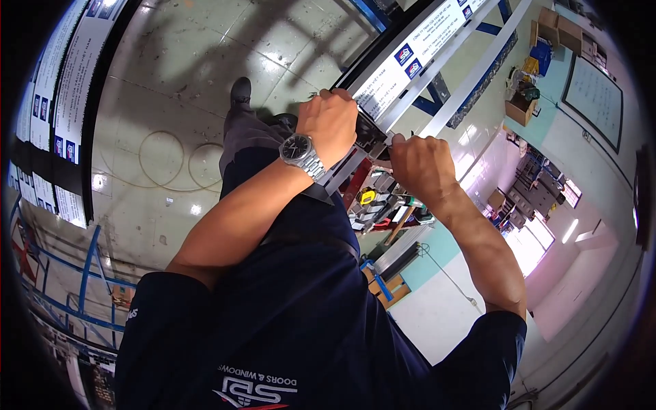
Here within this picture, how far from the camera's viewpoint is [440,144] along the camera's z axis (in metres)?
0.260

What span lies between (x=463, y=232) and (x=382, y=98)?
0.273m

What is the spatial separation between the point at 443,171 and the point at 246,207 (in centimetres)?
25.2

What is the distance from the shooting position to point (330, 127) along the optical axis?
9.94 inches

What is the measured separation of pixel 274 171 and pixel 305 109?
9.3cm

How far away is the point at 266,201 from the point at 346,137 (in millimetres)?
130

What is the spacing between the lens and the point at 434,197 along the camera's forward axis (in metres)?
0.247

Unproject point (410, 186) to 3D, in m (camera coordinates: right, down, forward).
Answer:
(0.109, -0.016, 0.275)

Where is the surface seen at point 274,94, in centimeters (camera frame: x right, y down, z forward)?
(-30.8, -56.4, 101.3)

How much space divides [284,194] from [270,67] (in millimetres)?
961

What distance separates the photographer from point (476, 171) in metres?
3.812

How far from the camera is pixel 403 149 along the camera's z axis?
0.269 meters

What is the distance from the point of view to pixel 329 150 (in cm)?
25.9

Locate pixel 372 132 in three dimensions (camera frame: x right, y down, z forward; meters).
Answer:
(0.076, -0.119, 0.362)

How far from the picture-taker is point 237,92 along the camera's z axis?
0.884 meters

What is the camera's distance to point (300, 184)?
254mm

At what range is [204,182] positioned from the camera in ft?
3.815
